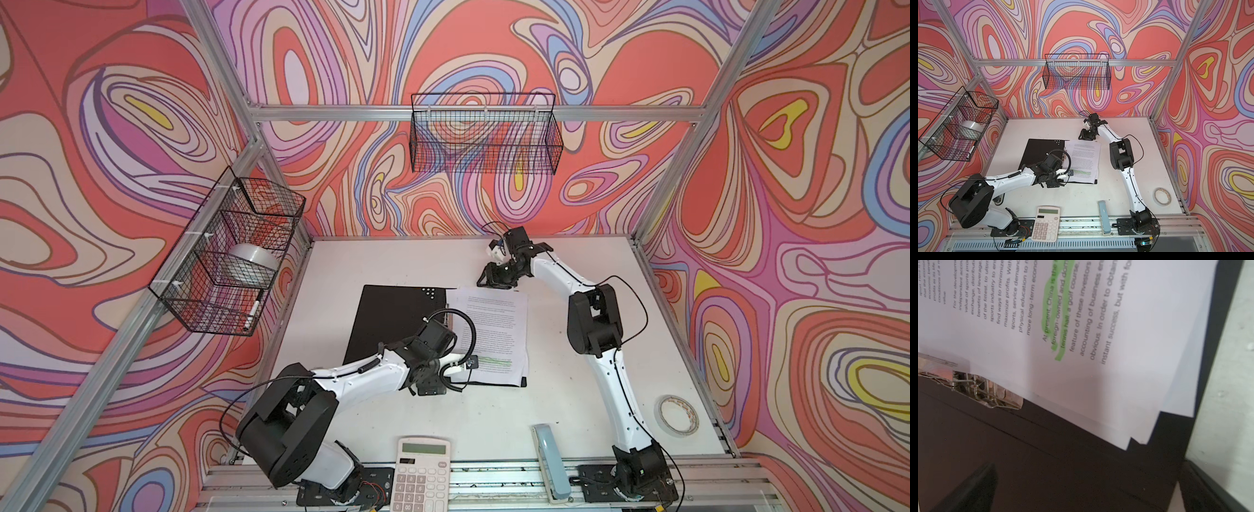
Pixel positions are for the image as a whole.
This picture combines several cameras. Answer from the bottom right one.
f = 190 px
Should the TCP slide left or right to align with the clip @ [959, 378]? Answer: Left
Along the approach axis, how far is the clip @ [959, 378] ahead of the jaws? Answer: 7.4 cm
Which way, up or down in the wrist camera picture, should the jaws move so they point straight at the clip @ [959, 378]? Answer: Up
